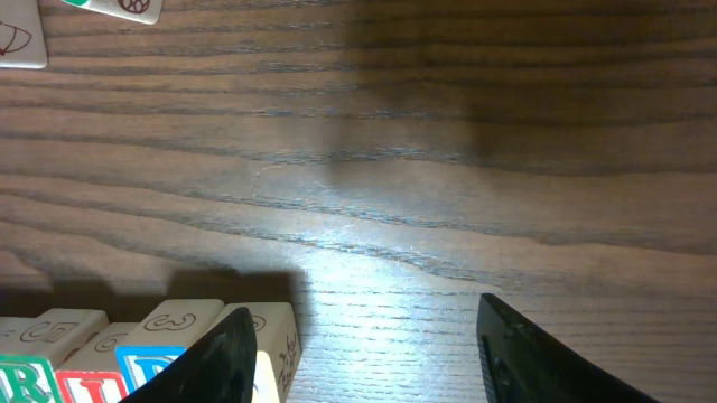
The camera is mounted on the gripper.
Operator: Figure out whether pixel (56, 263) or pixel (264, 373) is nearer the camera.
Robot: Pixel (264, 373) is closer.
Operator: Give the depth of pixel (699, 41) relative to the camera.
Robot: Pixel (699, 41) sits about 10.9cm away.
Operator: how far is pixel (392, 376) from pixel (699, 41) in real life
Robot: About 16.1cm.
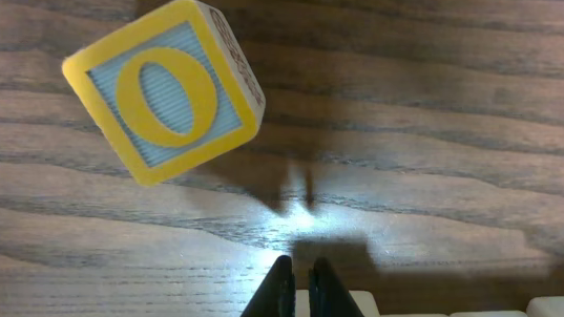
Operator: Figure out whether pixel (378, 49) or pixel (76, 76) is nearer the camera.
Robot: Pixel (76, 76) is closer.
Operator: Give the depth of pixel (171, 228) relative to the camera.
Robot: Pixel (171, 228) sits about 11.2cm away.
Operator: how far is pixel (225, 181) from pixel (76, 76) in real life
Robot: About 5.1cm.
